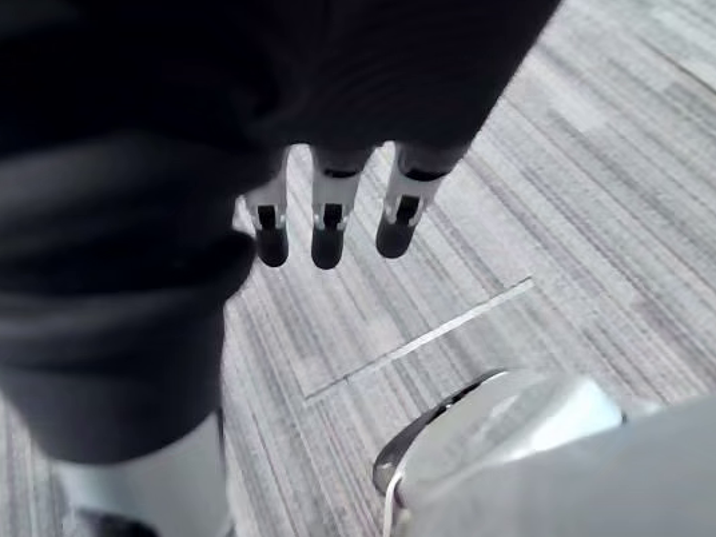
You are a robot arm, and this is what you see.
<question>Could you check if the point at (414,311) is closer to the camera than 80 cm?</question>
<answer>yes</answer>
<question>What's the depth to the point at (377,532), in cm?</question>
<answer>Depth: 40.2 cm.</answer>
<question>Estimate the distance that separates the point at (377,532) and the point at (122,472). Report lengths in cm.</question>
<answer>roughly 42.6 cm</answer>
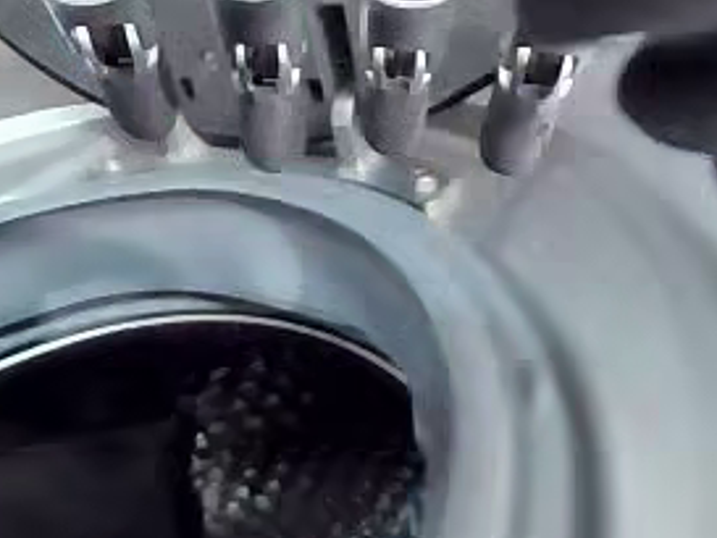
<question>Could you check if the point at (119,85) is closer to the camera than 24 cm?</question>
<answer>yes</answer>
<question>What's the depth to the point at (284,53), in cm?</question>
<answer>Depth: 14.6 cm.</answer>
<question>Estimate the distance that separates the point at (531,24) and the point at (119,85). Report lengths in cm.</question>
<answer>roughly 11.3 cm</answer>
